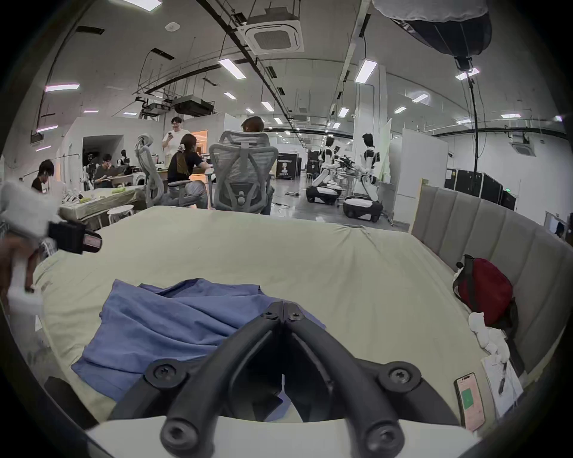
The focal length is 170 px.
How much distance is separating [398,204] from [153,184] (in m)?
3.561

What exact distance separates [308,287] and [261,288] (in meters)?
0.131

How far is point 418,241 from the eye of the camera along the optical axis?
2.713ft

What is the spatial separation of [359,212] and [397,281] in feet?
8.003

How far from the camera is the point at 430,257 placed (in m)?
0.641

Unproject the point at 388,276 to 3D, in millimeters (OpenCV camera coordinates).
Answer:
(357, 166, 512)

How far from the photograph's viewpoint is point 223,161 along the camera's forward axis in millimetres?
1121

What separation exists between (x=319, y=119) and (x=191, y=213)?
8023mm

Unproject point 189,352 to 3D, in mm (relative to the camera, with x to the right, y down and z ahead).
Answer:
(-172, 217, 215)

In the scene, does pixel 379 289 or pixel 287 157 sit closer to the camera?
pixel 379 289

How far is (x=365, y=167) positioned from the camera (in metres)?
2.512

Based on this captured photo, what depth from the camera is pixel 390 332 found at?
11.85 inches

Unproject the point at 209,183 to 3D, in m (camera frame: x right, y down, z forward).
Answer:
(-0.731, -0.429, 1.463)

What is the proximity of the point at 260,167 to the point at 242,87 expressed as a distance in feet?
23.672

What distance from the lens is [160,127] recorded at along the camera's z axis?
5207 millimetres

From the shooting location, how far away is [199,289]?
0.392 m

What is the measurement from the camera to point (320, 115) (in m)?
6.751

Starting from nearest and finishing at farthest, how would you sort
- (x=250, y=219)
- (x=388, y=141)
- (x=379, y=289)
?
(x=379, y=289)
(x=250, y=219)
(x=388, y=141)

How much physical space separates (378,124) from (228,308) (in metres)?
6.386

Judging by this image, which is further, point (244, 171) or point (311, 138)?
point (311, 138)

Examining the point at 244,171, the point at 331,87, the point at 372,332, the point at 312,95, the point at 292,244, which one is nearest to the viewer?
the point at 372,332

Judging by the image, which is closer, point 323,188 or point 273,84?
point 323,188

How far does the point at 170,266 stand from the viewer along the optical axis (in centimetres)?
47.2
